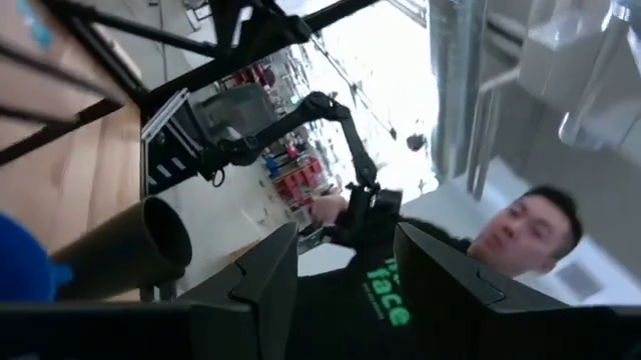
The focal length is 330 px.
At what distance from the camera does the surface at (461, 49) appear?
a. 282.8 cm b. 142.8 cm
a. 282.8 cm
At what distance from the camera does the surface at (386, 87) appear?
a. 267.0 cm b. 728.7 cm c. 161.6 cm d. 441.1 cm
d. 441.1 cm
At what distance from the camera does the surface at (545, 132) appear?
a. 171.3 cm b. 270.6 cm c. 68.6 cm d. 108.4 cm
b. 270.6 cm
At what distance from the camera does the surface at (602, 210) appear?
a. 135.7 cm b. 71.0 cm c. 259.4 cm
c. 259.4 cm
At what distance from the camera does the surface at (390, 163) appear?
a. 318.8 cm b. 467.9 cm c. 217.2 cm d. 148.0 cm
b. 467.9 cm
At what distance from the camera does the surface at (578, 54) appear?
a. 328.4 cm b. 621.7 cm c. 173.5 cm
c. 173.5 cm
